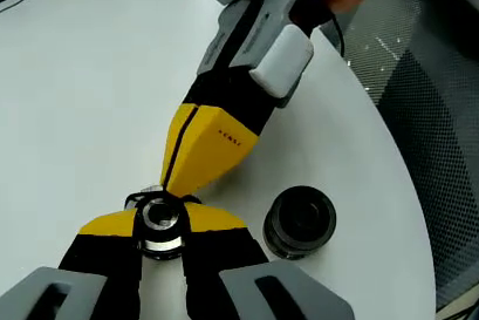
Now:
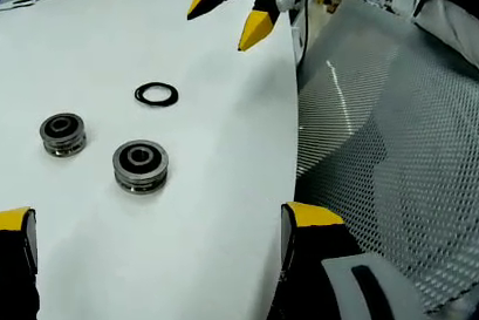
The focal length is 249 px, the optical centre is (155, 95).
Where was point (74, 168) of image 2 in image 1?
hidden
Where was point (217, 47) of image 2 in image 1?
hidden
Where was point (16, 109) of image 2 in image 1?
[41, 191]
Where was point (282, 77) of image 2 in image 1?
[326, 51]
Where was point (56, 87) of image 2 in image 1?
[82, 134]
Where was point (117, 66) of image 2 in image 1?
[148, 79]
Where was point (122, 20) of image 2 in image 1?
[107, 17]
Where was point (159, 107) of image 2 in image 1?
hidden
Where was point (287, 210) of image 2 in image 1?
on the gripper
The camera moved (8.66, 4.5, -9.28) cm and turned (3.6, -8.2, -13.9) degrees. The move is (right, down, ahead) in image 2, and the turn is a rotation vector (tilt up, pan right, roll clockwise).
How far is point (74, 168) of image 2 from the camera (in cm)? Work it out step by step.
Same point in image 1: hidden, so can't triangulate
Depth by eye ≈ 19.2 cm
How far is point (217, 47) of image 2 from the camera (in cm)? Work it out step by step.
Same point in image 1: hidden, so can't triangulate
Depth by eye ≈ 42.5 cm
